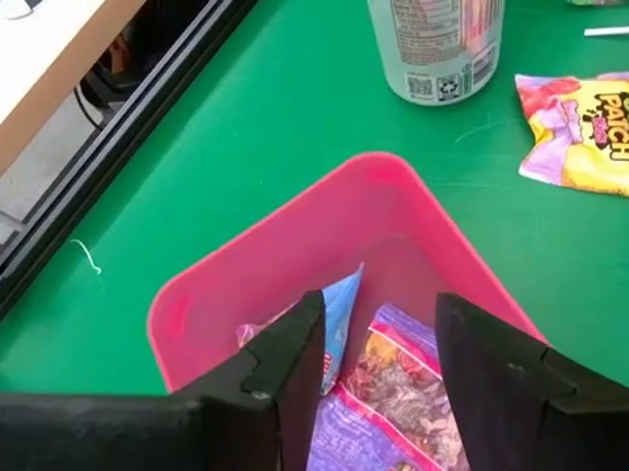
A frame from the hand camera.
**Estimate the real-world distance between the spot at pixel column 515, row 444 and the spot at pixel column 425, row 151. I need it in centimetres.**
19.7 centimetres.

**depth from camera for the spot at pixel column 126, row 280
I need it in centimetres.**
27.7 centimetres.

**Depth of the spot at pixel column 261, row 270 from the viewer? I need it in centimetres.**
19.7 centimetres.

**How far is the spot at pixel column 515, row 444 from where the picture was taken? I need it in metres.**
0.065 metres.

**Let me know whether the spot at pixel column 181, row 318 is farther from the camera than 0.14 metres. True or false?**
True.

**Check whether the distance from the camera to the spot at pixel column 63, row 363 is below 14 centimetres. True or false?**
False.

